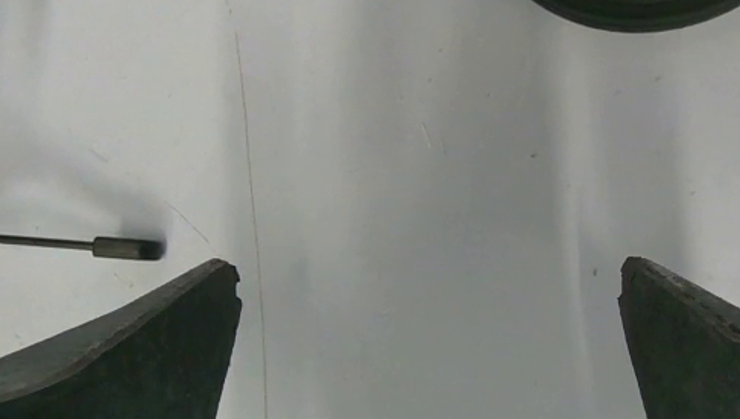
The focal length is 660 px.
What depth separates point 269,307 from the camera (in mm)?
233

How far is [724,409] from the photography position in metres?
0.094

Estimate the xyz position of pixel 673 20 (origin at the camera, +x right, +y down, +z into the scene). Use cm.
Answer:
(9.2, -5.7, 18.9)

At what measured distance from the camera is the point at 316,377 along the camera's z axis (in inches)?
8.80

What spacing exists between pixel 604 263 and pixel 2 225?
238 millimetres

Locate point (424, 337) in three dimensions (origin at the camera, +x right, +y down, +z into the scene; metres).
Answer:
(0.018, 0.041, 0.211)

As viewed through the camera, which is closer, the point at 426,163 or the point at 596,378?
the point at 596,378

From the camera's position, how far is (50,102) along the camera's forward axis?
280 millimetres

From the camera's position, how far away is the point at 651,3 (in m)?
0.188

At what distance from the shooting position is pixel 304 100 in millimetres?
237

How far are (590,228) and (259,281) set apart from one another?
0.378 ft

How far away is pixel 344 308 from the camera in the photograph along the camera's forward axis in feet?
0.731

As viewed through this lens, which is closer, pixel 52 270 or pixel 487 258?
pixel 487 258

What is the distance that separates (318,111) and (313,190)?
28mm

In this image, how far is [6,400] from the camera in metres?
0.076

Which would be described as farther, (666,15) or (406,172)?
(406,172)

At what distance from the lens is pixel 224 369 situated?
5.67 inches

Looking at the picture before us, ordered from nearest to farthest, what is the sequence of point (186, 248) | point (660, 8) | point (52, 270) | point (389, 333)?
point (660, 8) → point (389, 333) → point (186, 248) → point (52, 270)

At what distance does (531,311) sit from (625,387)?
0.035m

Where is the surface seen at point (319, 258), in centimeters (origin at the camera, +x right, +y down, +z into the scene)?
(-1.7, 1.7, 22.8)

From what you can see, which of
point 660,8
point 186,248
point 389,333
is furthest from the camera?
point 186,248

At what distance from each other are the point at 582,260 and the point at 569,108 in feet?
0.158

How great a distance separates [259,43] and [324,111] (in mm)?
39
